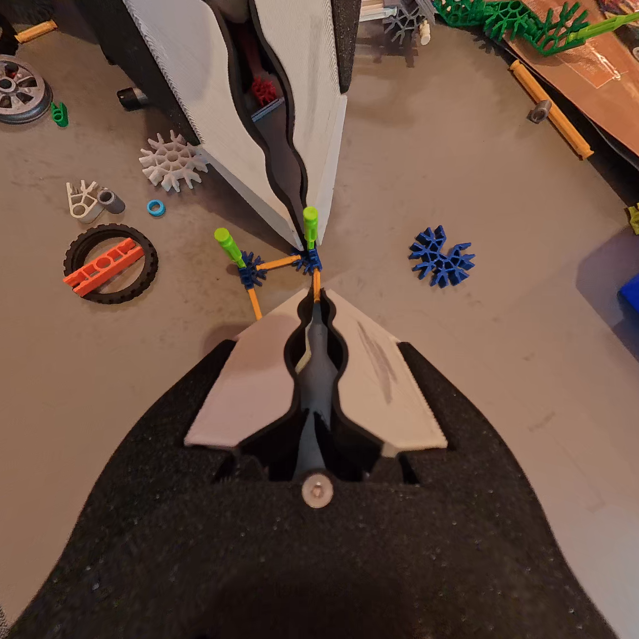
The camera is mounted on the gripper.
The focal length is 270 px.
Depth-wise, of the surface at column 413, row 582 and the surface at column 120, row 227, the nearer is the surface at column 413, row 582.
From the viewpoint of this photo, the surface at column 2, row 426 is 13.1 centimeters away.
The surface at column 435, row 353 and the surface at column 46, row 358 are 20.7 centimeters apart.
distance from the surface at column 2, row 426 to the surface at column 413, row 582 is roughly 19.2 centimeters
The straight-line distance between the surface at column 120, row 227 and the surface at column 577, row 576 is 29.9 centimeters.
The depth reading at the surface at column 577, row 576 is 13.4 centimeters.
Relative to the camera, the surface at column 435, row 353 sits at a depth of 15.3 centimeters.
